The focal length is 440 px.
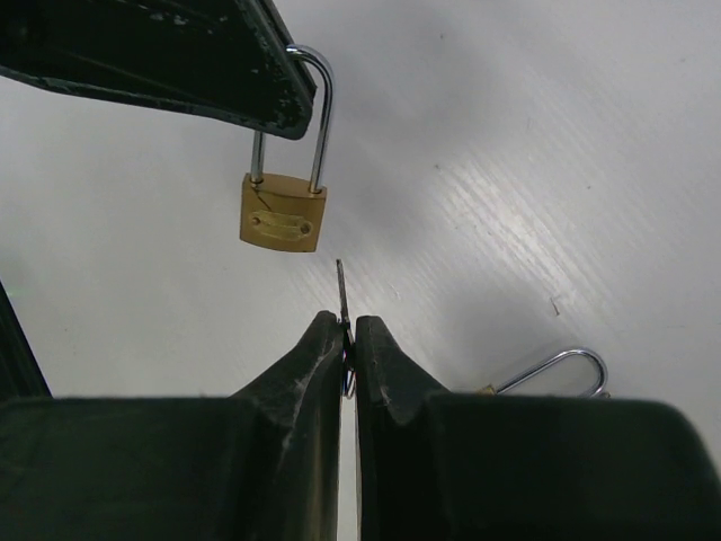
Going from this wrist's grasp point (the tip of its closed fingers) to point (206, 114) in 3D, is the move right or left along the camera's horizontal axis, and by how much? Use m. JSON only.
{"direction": "left", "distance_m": 0.041}

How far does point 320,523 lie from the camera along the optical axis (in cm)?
7.3

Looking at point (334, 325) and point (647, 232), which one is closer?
point (334, 325)

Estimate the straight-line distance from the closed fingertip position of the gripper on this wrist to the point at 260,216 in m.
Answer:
0.049

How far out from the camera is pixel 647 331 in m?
0.191

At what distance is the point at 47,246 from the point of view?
0.316 m

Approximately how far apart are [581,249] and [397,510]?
0.614 feet

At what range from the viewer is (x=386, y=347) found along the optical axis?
0.354 feet

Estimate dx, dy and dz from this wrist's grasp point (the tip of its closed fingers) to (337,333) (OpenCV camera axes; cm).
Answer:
(-0.3, -0.1, -3.0)

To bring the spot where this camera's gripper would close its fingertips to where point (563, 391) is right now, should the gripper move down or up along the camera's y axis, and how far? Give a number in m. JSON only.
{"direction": "down", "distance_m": 0.038}

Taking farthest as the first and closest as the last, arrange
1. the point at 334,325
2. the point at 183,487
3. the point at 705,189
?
1. the point at 705,189
2. the point at 334,325
3. the point at 183,487

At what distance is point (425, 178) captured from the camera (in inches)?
8.92

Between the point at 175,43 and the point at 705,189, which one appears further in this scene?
the point at 705,189

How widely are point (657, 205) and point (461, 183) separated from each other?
0.086 meters

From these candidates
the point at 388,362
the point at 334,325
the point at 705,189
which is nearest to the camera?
the point at 388,362

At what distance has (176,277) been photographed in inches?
10.86

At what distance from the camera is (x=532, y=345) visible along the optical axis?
0.676ft

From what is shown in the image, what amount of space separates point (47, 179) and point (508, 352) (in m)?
0.334

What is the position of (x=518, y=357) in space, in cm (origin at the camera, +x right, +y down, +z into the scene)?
(7.6, 4.3, 20.8)

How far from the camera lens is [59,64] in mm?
108

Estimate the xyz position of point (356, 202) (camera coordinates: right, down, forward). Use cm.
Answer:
(-0.1, -3.5, 23.8)

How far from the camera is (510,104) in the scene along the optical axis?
0.703ft

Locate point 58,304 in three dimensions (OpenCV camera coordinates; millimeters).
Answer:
(-212, 27, 310)

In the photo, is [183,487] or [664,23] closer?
[183,487]

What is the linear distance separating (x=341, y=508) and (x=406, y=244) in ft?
0.472

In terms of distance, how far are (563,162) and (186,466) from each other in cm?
21.5

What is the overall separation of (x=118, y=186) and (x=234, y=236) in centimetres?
10.0
